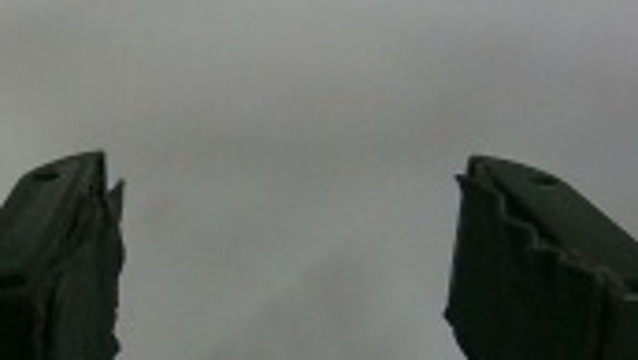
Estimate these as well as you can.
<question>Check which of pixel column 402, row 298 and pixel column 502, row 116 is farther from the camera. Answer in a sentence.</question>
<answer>The farther one is pixel column 502, row 116.</answer>
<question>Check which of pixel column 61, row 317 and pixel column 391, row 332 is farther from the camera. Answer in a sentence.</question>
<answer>The farther one is pixel column 391, row 332.</answer>
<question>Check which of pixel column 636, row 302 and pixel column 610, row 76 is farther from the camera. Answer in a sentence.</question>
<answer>The farther one is pixel column 610, row 76.</answer>
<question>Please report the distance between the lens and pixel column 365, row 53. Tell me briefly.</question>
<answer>217 mm or so.</answer>
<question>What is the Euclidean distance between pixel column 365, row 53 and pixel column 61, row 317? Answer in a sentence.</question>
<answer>It's about 152 mm.</answer>
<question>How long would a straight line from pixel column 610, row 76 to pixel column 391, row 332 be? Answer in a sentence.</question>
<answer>I'd say 108 mm.</answer>
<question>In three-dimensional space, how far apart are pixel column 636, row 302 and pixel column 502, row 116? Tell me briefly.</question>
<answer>approx 142 mm</answer>
